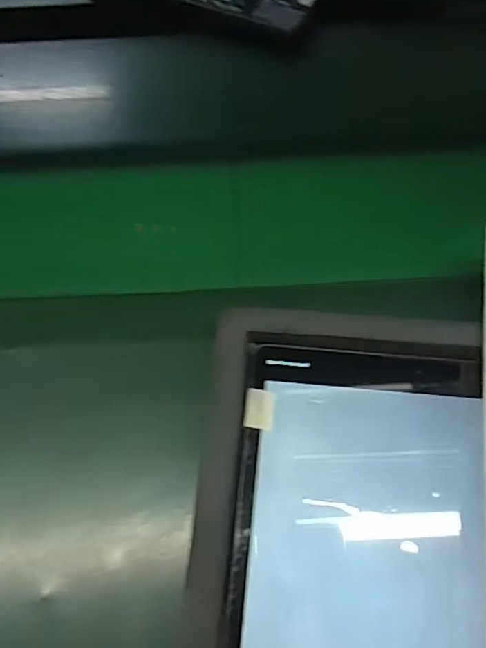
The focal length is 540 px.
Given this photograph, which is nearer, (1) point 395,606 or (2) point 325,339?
(1) point 395,606

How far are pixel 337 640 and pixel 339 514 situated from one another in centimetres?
6.4

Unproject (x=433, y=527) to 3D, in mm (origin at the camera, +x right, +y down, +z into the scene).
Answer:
(109, 116, 309)

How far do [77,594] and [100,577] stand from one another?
0.053 feet

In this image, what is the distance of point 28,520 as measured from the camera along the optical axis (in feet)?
1.144

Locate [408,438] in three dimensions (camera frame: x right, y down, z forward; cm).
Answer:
(10.2, 7.0, 33.0)

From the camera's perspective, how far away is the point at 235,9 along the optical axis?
0.522 meters

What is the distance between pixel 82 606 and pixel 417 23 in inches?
26.23

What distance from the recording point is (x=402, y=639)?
0.292 m

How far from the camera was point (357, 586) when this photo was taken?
306 millimetres

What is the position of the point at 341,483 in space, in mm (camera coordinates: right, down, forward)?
(60, 96, 328)

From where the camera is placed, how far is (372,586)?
30.5 cm

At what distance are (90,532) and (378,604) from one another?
0.177 metres

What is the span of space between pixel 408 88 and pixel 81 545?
60.6 cm

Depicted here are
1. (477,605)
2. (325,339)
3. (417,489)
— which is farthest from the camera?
(325,339)

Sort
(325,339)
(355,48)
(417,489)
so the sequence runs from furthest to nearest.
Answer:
1. (355,48)
2. (325,339)
3. (417,489)

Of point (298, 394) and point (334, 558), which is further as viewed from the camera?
point (298, 394)

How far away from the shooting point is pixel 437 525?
0.308m

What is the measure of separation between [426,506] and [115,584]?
0.624 ft

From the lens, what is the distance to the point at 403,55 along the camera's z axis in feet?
2.081

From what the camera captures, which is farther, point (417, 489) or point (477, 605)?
point (417, 489)

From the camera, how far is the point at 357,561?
0.311 meters

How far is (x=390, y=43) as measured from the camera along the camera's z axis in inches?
24.96
